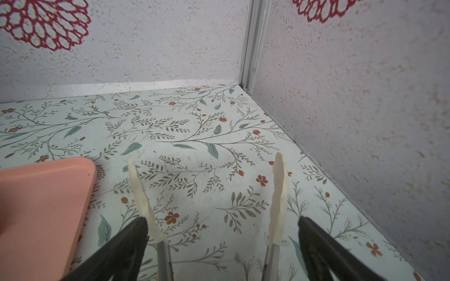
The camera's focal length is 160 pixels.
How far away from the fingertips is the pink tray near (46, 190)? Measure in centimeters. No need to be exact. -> 23
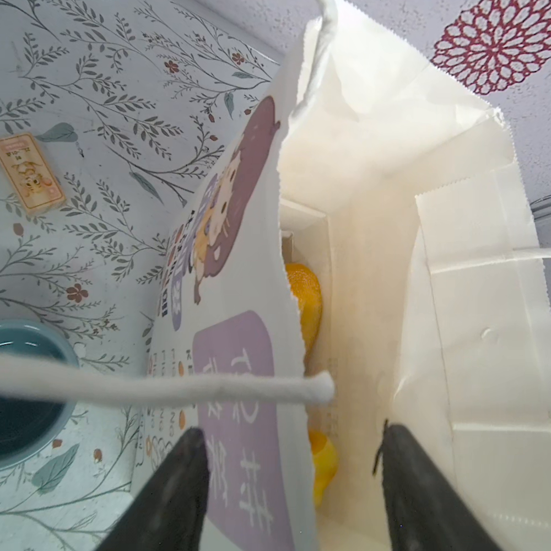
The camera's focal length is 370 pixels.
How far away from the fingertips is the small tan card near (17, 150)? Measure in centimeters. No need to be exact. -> 32
